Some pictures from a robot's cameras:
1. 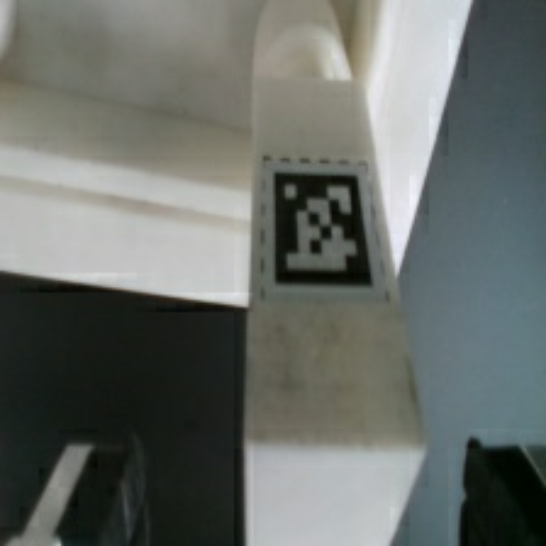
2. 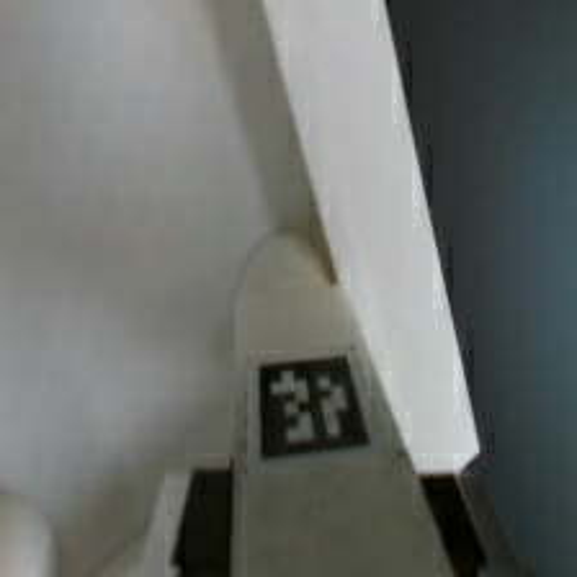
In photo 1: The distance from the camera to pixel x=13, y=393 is 0.200 metres.
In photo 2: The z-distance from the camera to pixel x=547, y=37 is 0.136 metres.
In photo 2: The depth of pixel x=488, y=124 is 0.140 metres.
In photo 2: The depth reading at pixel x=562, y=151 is 0.144 metres.
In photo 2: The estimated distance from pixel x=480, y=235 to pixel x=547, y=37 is 0.042 metres.
